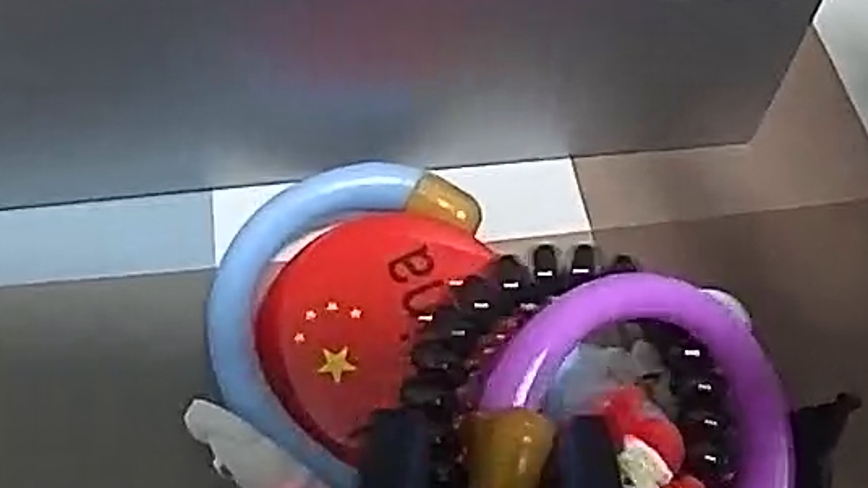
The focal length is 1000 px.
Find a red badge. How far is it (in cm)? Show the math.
Location: (339, 316)
Opposite edges: (286, 408), (419, 215)
Size in the image = sqrt((419 - 286)^2 + (408 - 215)^2) = 234 px
Actual size ≈ 3.5 cm
Distance from the camera = focal length * actual size / size in the image = 1000 * 3.5 / 234 = 15.0 cm
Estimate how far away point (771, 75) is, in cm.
16.6
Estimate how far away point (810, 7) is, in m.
0.153
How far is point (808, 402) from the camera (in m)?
0.154
